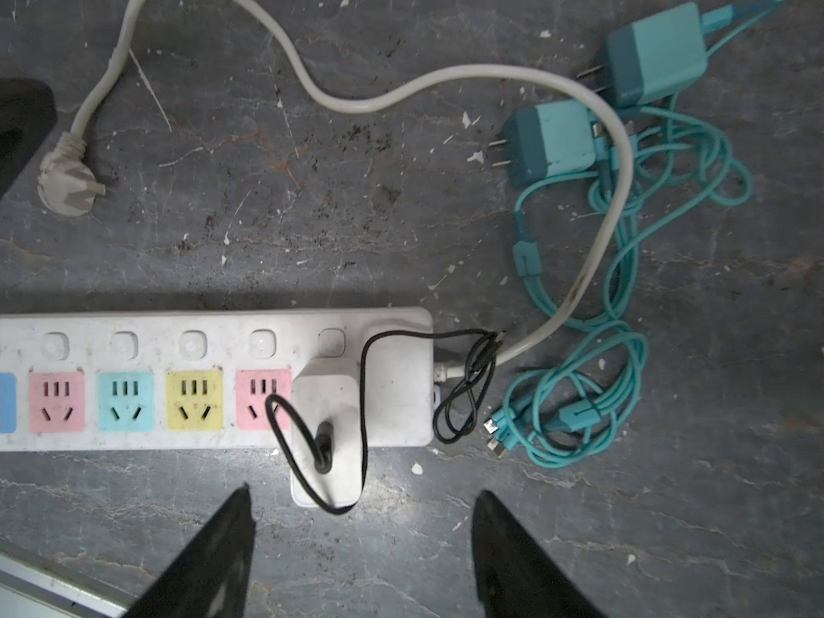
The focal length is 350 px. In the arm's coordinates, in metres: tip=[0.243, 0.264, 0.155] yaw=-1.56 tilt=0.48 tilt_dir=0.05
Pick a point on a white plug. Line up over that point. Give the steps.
White plug: pixel (326, 426)
Spot straight below the gripper: (363, 428)
Offset right in the image ~ -0.015 m
Offset up in the image ~ 0.001 m
Image right, in the arm's axes = (cos(yaw), sin(yaw)) = (cos(-1.56), sin(-1.56)) = (0.011, -1.000)
Image up, in the arm's axes = (-sin(yaw), cos(yaw)) = (1.000, 0.011)
Move = offset right * image right + offset up * image up = -0.015 * (0.011, -1.000) + 0.001 * (1.000, 0.011) = (0.001, 0.015) m
New position = tip + move = (0.243, 0.264) + (0.001, 0.015) = (0.244, 0.279) m
Distance to move = sqrt(0.001**2 + 0.015**2) = 0.015 m
Lined up before the move (within 0.02 m)? 0.015 < 0.02, so yes
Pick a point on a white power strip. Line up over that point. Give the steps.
White power strip: pixel (157, 340)
Spot straight below the gripper: (363, 428)
Offset right in the image ~ -0.124 m
Offset up in the image ~ 0.032 m
Image right, in the arm's axes = (cos(yaw), sin(yaw)) = (cos(-1.56), sin(-1.56)) = (0.011, -1.000)
Image up, in the arm's axes = (-sin(yaw), cos(yaw)) = (1.000, 0.011)
Move = offset right * image right + offset up * image up = -0.124 * (0.011, -1.000) + 0.032 * (1.000, 0.011) = (0.031, 0.124) m
New position = tip + move = (0.243, 0.264) + (0.031, 0.124) = (0.274, 0.388) m
Distance to move = sqrt(0.031**2 + 0.124**2) = 0.128 m
Lined up before the move (within 0.02 m)? 0.128 >= 0.02, so no
